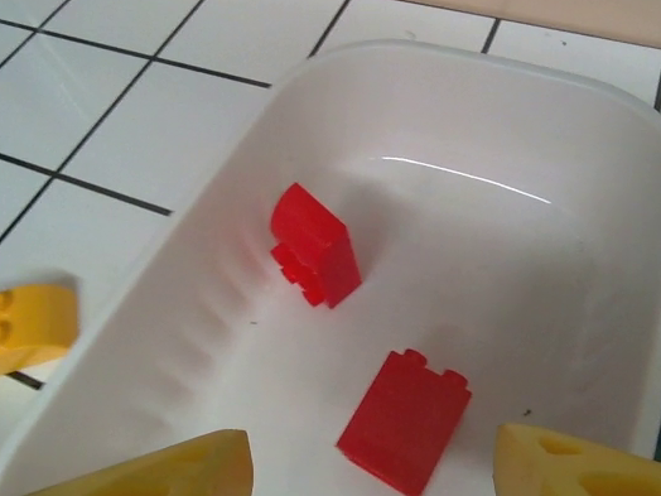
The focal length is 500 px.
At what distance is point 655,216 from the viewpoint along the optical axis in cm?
16.7

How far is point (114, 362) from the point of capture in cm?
16.9

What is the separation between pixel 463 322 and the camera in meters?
0.212

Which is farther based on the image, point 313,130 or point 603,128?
point 313,130

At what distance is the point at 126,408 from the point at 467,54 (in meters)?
0.187

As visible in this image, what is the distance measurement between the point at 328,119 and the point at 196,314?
0.104m

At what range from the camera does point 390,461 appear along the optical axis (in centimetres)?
15.9

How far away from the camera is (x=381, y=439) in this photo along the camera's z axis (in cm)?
16.2

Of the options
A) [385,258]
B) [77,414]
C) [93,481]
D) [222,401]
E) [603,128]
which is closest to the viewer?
[93,481]

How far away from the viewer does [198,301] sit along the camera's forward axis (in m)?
0.198

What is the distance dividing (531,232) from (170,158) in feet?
0.645

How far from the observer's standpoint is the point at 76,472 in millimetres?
163

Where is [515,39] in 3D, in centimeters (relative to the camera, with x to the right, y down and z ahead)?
(11.2, -12.6, 29.9)

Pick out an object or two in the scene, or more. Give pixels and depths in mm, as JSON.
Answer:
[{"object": "white bin", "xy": [612, 212], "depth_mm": 199}]

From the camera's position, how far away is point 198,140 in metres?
0.290

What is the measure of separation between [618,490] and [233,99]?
285 millimetres

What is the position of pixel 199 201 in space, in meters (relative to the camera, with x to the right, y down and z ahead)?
(-0.047, -0.017, 0.186)

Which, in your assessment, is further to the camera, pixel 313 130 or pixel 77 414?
pixel 313 130
